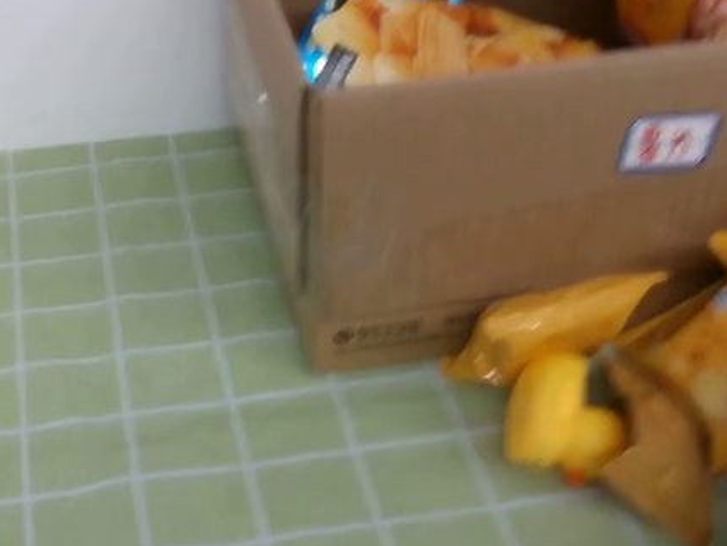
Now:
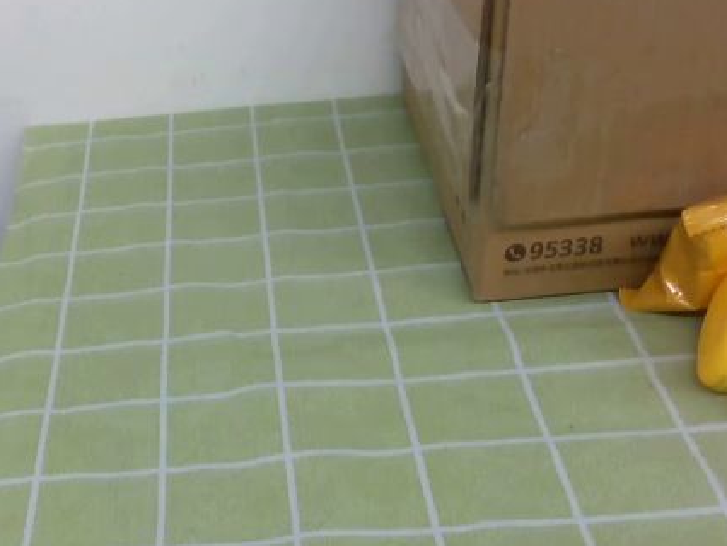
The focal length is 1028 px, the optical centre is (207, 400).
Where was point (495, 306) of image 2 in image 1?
[330, 377]
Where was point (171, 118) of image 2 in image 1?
[10, 157]
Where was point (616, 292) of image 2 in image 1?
[437, 359]
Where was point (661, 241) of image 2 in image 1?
[472, 320]
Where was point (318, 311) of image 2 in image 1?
[168, 389]
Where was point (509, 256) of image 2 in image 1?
[337, 340]
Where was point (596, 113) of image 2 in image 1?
[410, 226]
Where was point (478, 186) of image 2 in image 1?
[309, 279]
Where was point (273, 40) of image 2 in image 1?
[108, 81]
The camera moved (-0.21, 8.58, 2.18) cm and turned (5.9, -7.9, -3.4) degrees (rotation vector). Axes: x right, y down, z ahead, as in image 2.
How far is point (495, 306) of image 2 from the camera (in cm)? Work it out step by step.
In image 1: (330, 377)
Lens distortion: small
Without the rotation = (330, 377) rotated by (-5.9, 7.9, 3.4) degrees = (476, 496)
Shift in y = 496 - 306 = 190 px
Pixels from centre = 496 - 400 = 96 px
Depth = (focal length * move down - pixels from centre * move ahead) / shift = (1028 * 8.58 - 96 * 2.18) / 190 = (8820.24 - 209.28) / 190 = 8610.96 / 190 = 45.3 cm
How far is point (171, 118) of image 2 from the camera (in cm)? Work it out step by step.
In image 1: (10, 157)
Lens distortion: small
Without the rotation = (10, 157) rotated by (-5.9, 7.9, 3.4) degrees = (167, 263)
Shift in y = 263 - 118 = 145 px
Pixels from centre = 263 - 400 = -137 px
Depth = (focal length * move down - pixels from centre * move ahead) / shift = (1028 * 8.58 - (-137) * 2.18) / 145 = (8820.24 - (-298.66)) / 145 = 9118.9 / 145 = 62.9 cm
